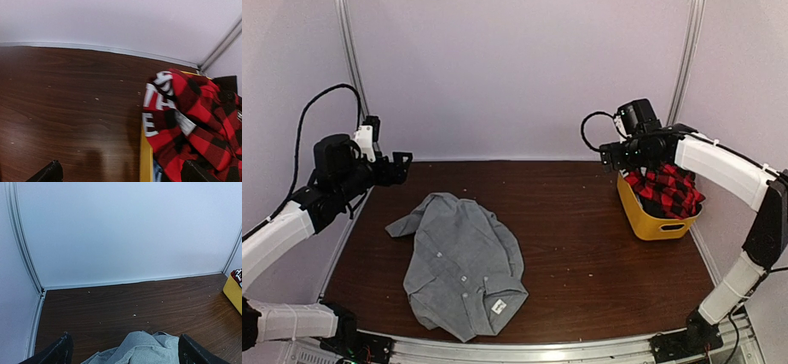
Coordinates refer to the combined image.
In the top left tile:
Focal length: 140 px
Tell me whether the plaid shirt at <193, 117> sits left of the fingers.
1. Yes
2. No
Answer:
2.
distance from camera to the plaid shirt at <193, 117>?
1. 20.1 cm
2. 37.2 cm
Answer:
1.
